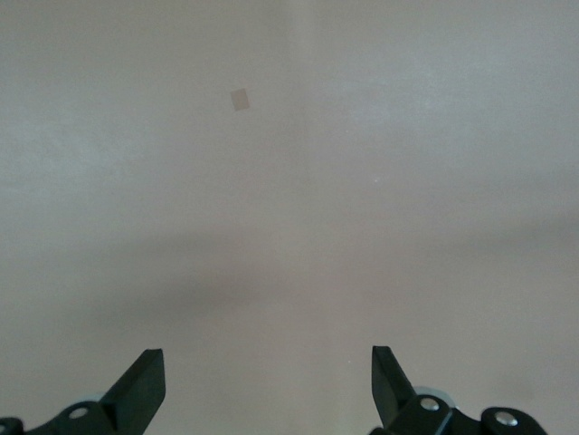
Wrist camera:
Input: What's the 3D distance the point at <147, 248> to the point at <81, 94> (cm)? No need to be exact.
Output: around 25 cm
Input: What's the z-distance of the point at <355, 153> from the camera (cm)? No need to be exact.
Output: around 54 cm
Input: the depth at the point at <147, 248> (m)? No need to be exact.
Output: around 0.56 m
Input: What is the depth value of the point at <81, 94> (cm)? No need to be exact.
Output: around 52 cm
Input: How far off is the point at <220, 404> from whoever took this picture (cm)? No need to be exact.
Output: around 62 cm
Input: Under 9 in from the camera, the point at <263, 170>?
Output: no
